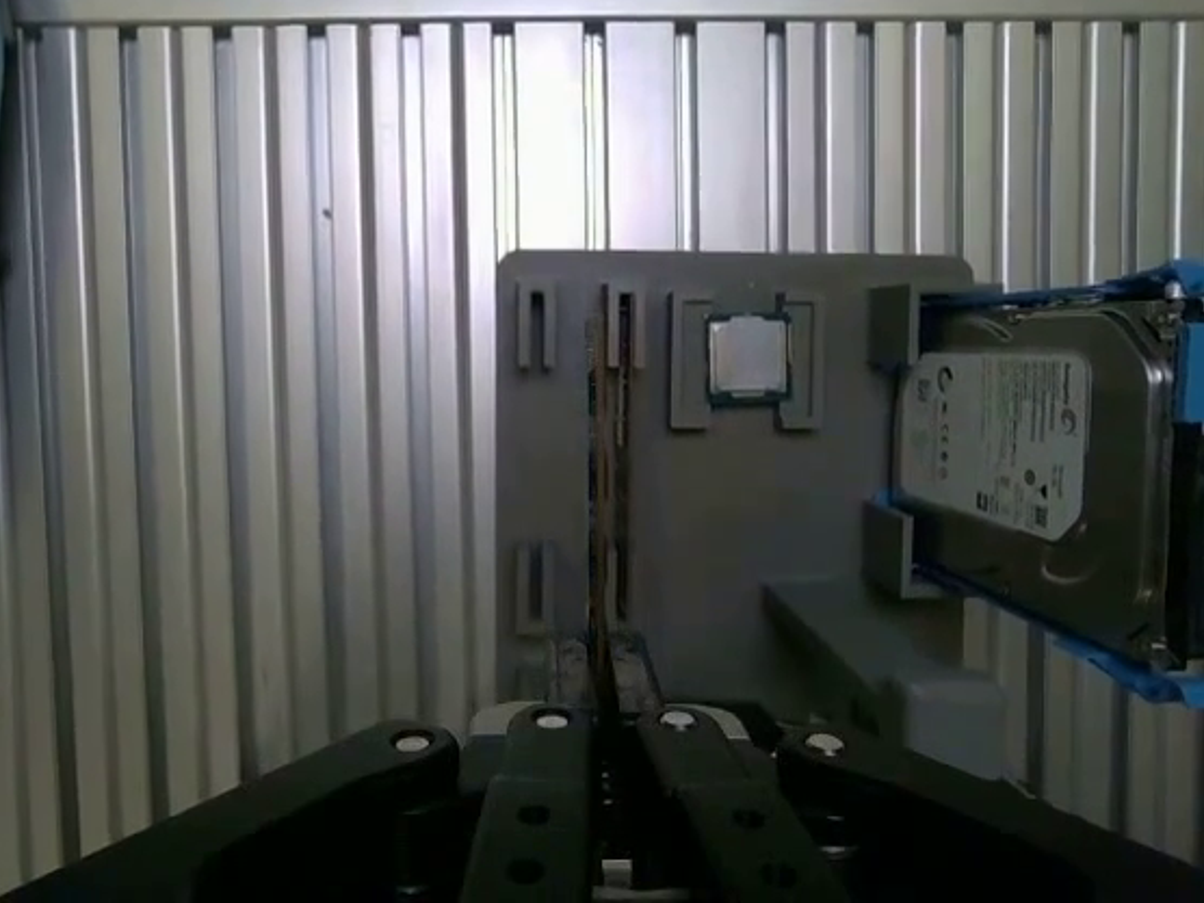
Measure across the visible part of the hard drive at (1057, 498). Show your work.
Actual size ≈ 10.5 cm
Edge pixels: (1054, 630), (1062, 295)
Size in the image = sqrt((1062 - 1054)^2 + (630 - 295)^2) = 335 px
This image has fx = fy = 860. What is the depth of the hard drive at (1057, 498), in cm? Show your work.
Depth = focal length * actual size / size in the image = 860 * 10.5 / 335 = 27.0 cm
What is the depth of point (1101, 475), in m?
0.24
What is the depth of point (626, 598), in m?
0.36
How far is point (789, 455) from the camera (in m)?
0.37
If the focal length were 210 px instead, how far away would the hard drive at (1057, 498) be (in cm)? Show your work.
Depth = focal length * actual size / size in the image = 210 * 10.5 / 335 = 6.6 cm
